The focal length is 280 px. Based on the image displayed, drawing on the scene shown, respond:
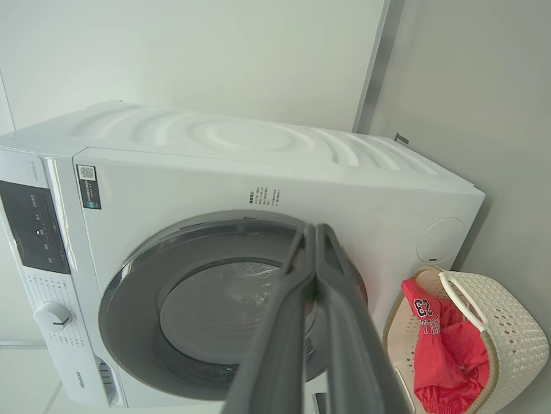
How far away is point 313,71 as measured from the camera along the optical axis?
0.817 metres

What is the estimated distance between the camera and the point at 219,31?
0.785 metres

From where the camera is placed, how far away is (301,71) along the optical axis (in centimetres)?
81.3

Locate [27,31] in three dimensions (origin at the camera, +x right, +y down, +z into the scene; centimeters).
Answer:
(-63.5, -44.9, 74.2)

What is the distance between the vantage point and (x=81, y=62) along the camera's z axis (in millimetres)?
780

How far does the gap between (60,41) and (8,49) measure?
0.464 ft

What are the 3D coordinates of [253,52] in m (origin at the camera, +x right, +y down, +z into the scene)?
(-0.062, -0.435, 0.798)

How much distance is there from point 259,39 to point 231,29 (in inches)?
3.13

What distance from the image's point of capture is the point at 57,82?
0.794 m

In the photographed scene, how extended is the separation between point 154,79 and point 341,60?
53.9cm

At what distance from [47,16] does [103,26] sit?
13.1 cm

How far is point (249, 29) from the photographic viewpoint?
0.772 metres

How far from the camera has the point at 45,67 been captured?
0.774 m

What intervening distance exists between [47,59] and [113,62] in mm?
161

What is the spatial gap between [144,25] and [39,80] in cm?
31.9

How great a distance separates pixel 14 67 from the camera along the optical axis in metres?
0.777

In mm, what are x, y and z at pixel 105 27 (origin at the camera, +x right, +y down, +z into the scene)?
(-444, -468, 759)

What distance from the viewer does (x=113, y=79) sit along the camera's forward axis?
0.811 meters
